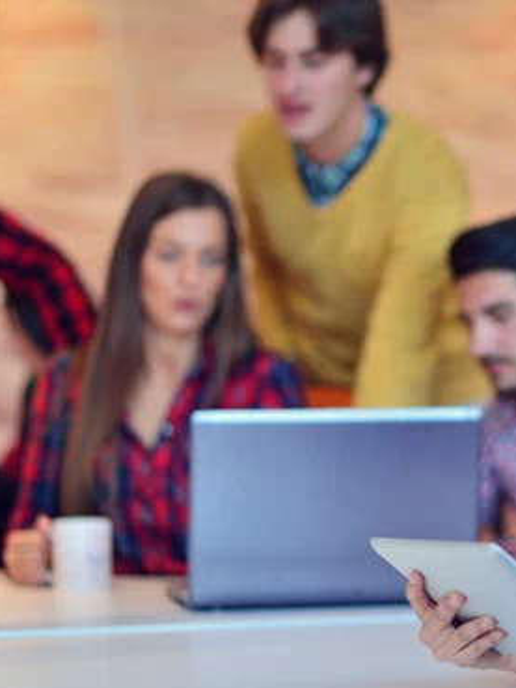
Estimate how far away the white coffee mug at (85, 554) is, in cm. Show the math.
Endpoints: (81, 516), (81, 592)
True span ≈ 13.4 cm
Apparent span = 592 - 516 = 76 px
Focal length ≈ 1510 px
Depth = focal length · true span / apparent span = 1510 · 13.4 / 76 = 266.2 cm
